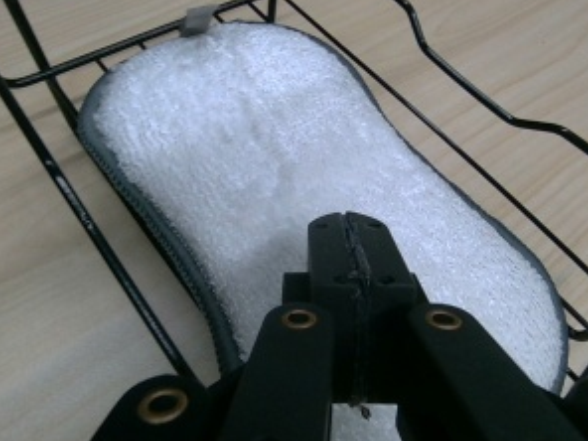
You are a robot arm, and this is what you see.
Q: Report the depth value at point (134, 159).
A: 0.145 m
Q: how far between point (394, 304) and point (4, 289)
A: 0.142 m
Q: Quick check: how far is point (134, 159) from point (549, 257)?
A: 0.172 m
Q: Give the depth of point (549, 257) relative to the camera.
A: 0.184 m
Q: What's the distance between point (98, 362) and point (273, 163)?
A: 0.088 m
